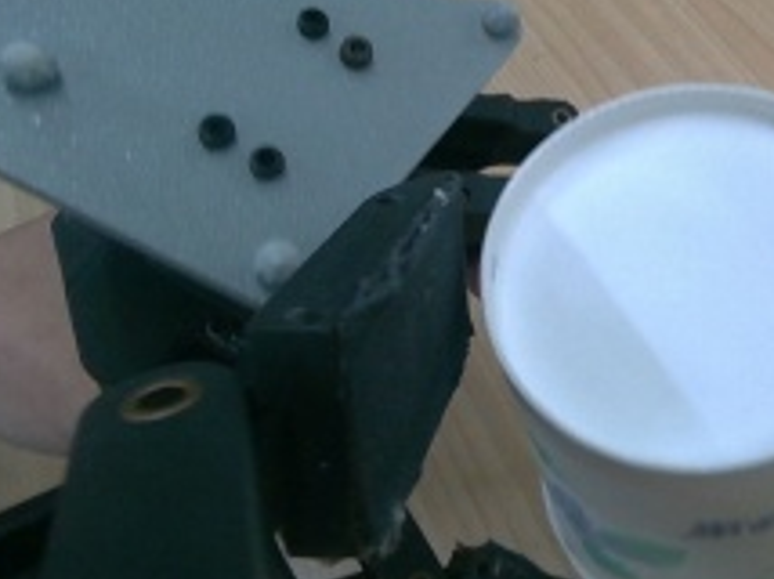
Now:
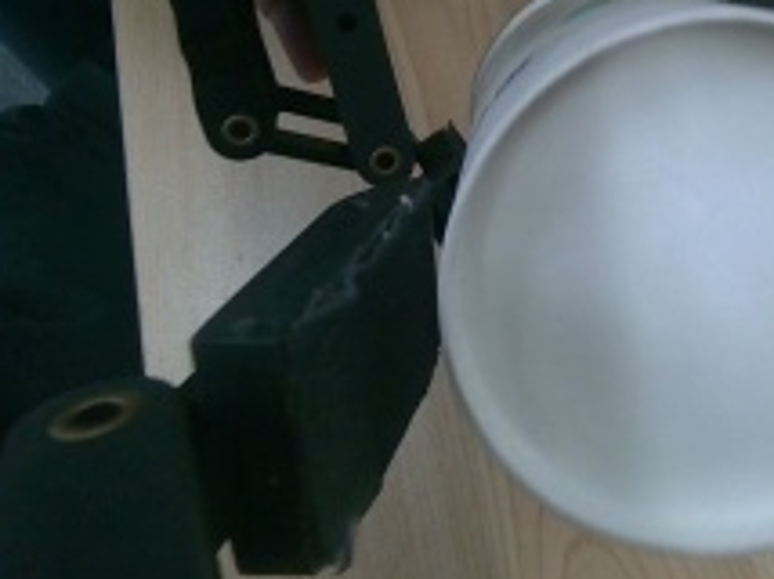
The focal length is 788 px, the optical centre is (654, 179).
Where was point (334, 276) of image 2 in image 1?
on the gripper
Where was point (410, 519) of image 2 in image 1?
out of view
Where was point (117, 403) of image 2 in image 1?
on the gripper
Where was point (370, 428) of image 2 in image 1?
on the gripper
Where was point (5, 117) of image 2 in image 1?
out of view
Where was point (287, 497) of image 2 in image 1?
on the gripper
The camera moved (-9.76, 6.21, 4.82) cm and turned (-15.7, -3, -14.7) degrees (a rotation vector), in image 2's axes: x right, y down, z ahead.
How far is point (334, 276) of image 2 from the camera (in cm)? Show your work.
Match in image 1: it moves with the camera, so can't triangulate
Estimated depth ≈ 7.2 cm
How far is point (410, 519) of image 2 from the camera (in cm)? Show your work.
Match in image 1: out of view, so can't triangulate
Estimated depth ≈ 19.3 cm
